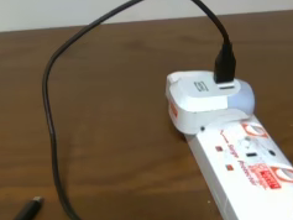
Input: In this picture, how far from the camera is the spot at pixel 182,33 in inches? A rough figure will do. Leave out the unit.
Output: 23
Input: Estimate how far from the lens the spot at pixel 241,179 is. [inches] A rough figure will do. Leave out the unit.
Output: 12
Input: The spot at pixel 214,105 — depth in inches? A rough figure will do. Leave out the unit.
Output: 14
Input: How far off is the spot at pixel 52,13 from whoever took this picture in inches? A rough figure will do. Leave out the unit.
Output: 23
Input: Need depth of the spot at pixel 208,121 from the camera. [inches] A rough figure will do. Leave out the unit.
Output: 14
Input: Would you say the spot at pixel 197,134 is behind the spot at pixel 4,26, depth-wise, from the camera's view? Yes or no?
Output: no
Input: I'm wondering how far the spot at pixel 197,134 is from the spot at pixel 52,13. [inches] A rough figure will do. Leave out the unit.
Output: 13
